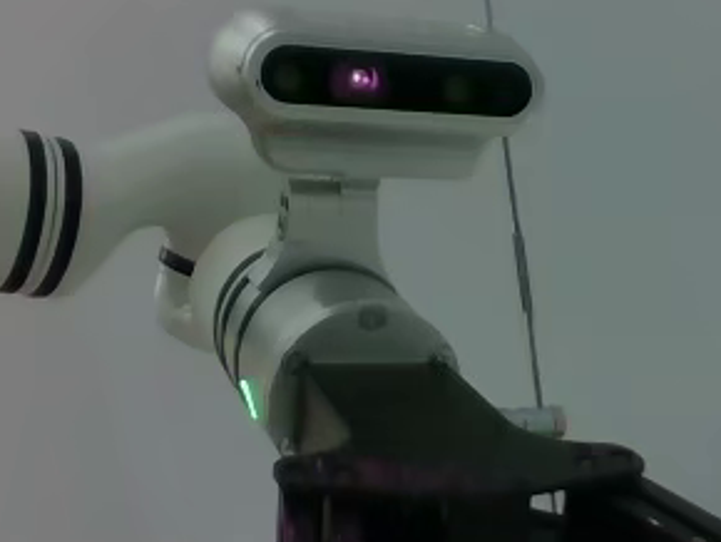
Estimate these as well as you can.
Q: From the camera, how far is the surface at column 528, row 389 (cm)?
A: Around 81.2 cm.
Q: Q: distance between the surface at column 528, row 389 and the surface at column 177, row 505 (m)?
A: ~0.198 m
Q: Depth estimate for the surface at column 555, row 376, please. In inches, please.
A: Estimated at 31.9 in.
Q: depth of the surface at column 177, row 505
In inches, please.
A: Around 32.2 in.
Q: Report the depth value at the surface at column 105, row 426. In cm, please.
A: Maybe 81.5 cm.
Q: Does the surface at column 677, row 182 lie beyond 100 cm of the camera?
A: no
